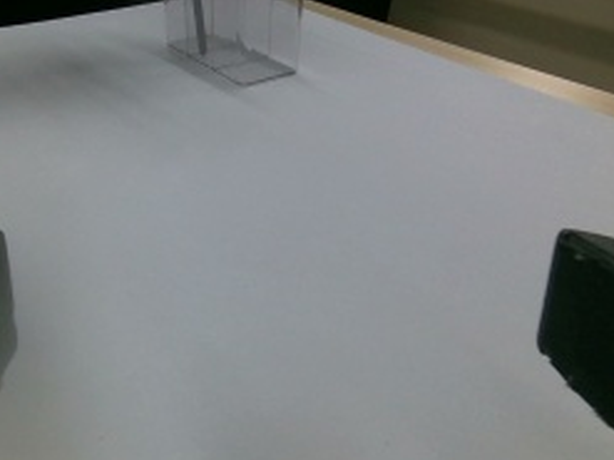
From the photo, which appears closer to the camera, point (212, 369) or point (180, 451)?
point (180, 451)

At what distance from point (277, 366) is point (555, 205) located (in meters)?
0.19

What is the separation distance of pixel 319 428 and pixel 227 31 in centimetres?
31.3

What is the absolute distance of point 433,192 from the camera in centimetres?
31.4

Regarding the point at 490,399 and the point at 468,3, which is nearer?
the point at 490,399

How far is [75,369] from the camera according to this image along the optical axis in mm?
194

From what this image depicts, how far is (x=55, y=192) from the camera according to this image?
0.28 meters

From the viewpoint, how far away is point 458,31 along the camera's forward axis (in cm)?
149.6

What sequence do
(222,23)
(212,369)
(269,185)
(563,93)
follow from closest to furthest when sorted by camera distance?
(212,369)
(269,185)
(222,23)
(563,93)

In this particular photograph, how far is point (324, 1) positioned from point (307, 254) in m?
1.11

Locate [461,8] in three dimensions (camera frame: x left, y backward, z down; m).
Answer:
(-0.394, -1.462, -0.578)

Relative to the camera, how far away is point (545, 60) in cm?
143.4

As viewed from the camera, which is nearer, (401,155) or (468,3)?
(401,155)

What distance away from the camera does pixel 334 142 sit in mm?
355

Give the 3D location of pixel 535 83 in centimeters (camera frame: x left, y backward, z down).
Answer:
(-20.3, -51.7, -13.3)

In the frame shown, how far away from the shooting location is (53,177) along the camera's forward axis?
29.6cm

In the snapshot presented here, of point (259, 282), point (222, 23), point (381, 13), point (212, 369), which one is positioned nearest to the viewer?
point (212, 369)

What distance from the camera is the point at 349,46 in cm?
50.2

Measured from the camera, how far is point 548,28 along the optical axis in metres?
1.39

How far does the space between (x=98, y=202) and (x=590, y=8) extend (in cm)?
138.8

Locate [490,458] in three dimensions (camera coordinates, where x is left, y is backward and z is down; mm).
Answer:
(-58, -186, 73)

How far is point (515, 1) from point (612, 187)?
123.4cm

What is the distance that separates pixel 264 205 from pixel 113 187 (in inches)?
3.41
